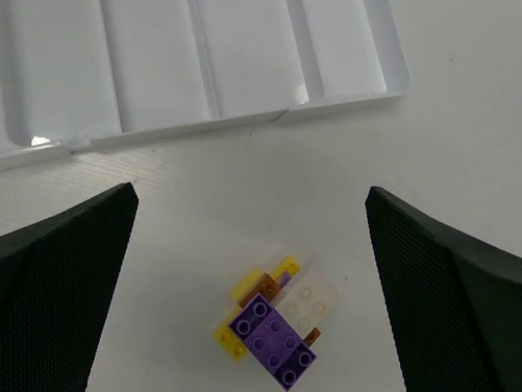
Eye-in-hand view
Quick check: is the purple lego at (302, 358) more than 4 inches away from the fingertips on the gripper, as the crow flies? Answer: yes
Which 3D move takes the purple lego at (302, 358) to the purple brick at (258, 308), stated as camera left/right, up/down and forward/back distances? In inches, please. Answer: 1.2 inches left, then 1.4 inches up, then 0.0 inches back
